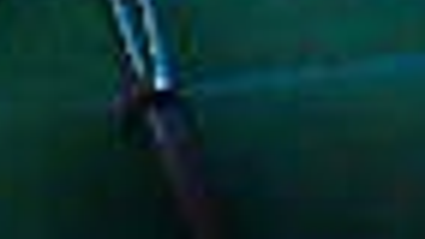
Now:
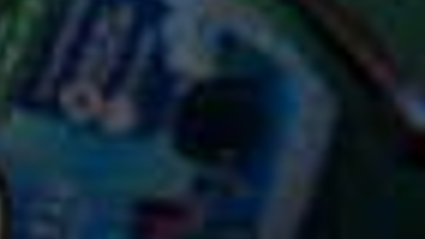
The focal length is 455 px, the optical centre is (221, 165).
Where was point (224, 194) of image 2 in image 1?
out of view
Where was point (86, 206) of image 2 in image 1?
out of view
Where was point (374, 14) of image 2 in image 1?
out of view
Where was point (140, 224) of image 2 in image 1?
out of view
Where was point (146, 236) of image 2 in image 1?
out of view
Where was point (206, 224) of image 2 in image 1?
out of view
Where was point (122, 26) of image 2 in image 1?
out of view
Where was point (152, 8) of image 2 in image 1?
out of view
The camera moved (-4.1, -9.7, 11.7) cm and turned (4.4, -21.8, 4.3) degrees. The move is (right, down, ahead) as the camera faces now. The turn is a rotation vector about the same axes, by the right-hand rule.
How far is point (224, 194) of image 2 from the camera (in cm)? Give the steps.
Match in image 1: out of view, so can't triangulate
Depth ~ 8.6 cm
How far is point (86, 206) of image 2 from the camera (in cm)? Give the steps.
Match in image 1: out of view, so can't triangulate
Depth ~ 7.0 cm
